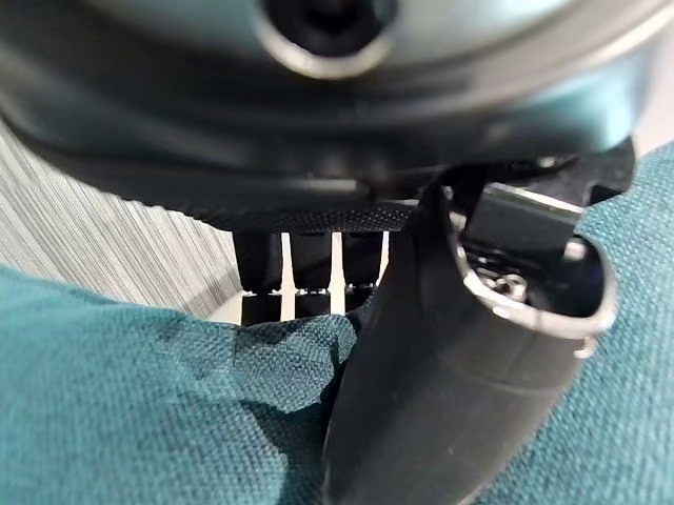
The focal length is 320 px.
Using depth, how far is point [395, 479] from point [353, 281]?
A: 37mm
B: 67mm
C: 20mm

B: 67mm

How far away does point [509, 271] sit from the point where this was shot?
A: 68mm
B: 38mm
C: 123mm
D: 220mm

A: 68mm

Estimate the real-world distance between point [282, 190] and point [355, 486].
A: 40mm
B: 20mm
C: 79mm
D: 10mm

C: 79mm

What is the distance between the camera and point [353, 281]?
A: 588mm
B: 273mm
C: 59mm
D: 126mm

D: 126mm

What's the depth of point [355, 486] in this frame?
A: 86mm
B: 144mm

A: 86mm

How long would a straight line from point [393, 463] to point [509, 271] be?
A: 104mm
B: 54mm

B: 54mm

